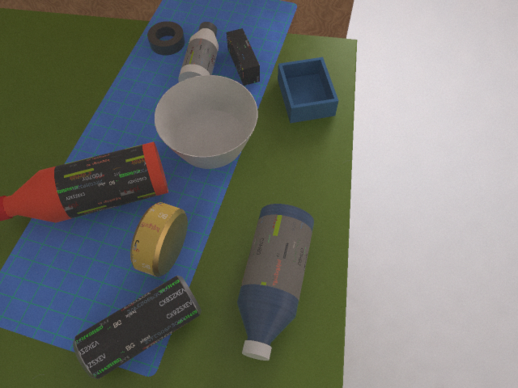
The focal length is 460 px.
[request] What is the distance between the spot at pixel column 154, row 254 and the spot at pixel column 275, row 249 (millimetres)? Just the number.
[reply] 134
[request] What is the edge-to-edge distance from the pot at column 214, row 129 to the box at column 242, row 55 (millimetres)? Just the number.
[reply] 49
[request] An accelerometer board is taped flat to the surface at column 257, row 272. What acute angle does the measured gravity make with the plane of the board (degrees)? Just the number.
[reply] 60
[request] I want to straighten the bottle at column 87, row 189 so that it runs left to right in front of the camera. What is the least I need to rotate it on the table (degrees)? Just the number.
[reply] 17
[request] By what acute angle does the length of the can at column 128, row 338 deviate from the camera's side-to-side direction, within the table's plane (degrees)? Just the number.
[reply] 33
